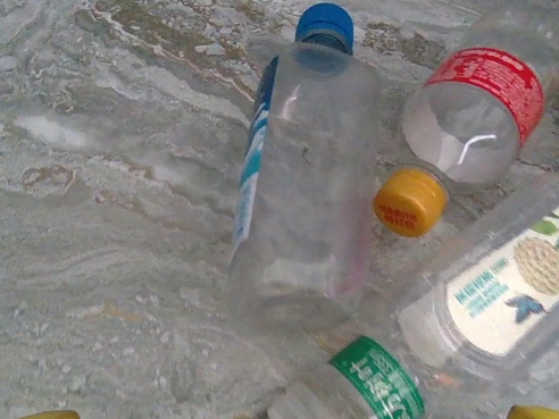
> With y measured downward from the top of the image, whose center has the higher y number, the yellow cap at (409, 203) or the white-labelled bottle at (465, 323)?
the white-labelled bottle
> To slide the yellow cap at (409, 203) away from the blue-labelled bottle at (303, 220), which way do I push it, left or right, from the camera's view?
right
> Counting pixel columns from the left edge, does the blue-labelled bottle at (303, 220) sit in a lower-numbered column than the yellow cap at (409, 203)?
yes
> Scanning sideways across the image, starting from which edge, right or left, would the white-labelled bottle at (465, 323) turn up sooner?
right
> In a largest-first ranking, would it be wrong to place the yellow cap at (409, 203) ahead of the white-labelled bottle at (465, 323)?
yes
